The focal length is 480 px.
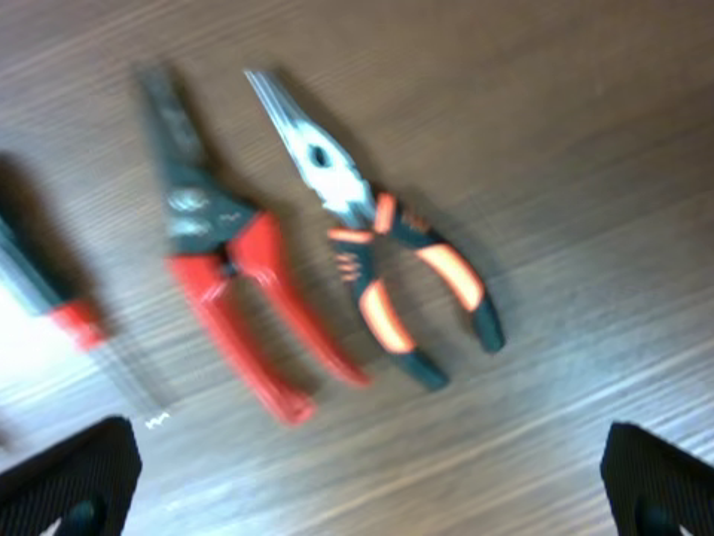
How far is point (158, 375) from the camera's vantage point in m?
0.24

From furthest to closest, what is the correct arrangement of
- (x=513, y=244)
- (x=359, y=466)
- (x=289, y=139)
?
(x=359, y=466)
(x=513, y=244)
(x=289, y=139)

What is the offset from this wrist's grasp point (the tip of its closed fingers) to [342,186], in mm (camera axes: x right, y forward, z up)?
(-8, 115, 70)

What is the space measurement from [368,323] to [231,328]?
6.2 centimetres

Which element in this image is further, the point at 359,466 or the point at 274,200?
the point at 359,466

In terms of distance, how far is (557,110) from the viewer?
0.22 meters

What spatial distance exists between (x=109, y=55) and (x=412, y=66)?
133 millimetres

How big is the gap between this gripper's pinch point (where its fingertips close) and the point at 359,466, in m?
0.17

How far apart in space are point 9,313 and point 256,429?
0.431ft

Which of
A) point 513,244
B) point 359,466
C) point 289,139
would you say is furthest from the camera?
point 359,466

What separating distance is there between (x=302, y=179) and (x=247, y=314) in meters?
0.07

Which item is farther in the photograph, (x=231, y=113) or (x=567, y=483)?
(x=567, y=483)

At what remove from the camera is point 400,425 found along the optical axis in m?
0.25

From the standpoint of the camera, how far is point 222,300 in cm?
21.9

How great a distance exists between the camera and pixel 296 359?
240 mm

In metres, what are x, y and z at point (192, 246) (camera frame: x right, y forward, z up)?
(-0.073, 0.216, 0.010)

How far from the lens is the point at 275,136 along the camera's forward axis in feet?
0.72

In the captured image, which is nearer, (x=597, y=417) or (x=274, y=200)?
(x=274, y=200)

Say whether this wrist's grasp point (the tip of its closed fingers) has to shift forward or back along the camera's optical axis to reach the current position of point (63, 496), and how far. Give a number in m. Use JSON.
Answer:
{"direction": "back", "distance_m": 0.021}

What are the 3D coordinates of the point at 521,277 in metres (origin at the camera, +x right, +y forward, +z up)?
(0.080, 0.233, -0.005)

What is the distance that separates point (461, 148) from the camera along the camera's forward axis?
22.0cm

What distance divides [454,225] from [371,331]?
63mm

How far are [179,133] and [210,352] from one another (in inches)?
4.09

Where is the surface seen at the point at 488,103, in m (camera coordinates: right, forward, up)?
(0.060, 0.217, 0.075)

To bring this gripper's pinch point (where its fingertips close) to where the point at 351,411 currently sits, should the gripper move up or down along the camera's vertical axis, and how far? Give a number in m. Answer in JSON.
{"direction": "down", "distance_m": 0.038}

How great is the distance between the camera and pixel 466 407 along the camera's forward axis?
0.25 m

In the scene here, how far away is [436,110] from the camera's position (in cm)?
21.7
